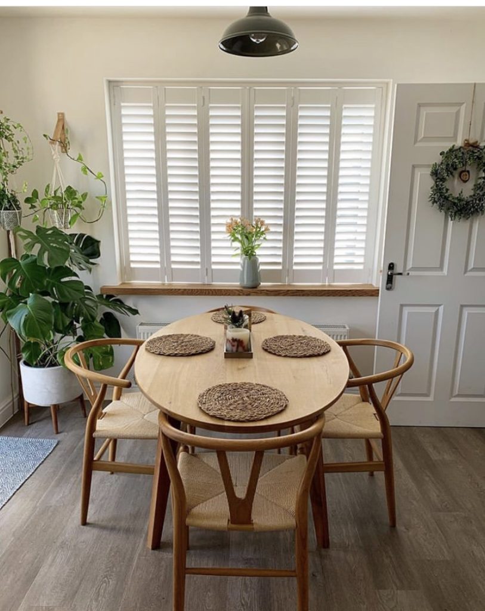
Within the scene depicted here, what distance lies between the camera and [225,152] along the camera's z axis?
2.95 metres

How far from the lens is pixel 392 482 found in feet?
6.55

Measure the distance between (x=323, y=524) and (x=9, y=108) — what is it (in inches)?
119

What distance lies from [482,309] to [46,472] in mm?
2715

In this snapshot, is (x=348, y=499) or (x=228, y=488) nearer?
(x=228, y=488)

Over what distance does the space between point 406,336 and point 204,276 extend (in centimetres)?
141

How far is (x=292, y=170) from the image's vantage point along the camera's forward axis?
2963 millimetres

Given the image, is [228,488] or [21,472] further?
[21,472]

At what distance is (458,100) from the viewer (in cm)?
249

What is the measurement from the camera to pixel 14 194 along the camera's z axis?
2.66 meters

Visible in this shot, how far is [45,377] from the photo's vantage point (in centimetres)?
271

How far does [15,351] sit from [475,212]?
3.06 metres

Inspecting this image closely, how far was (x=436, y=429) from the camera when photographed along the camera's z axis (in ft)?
9.45

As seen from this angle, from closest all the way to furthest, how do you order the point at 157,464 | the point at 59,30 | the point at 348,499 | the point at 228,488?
the point at 228,488, the point at 157,464, the point at 348,499, the point at 59,30

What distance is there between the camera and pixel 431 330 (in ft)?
9.18

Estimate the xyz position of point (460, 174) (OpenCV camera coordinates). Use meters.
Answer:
(1.25, -0.75, 2.55)

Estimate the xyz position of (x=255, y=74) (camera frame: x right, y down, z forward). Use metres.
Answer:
(0.08, -1.45, 2.79)

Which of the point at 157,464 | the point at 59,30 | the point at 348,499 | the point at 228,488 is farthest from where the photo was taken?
the point at 59,30

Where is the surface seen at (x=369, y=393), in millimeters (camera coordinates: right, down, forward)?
(558, 387, 1947)

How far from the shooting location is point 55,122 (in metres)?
2.86

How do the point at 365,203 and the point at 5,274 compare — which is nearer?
the point at 5,274

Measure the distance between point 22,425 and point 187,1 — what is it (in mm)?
2726

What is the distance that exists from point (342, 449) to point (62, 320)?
71.6 inches
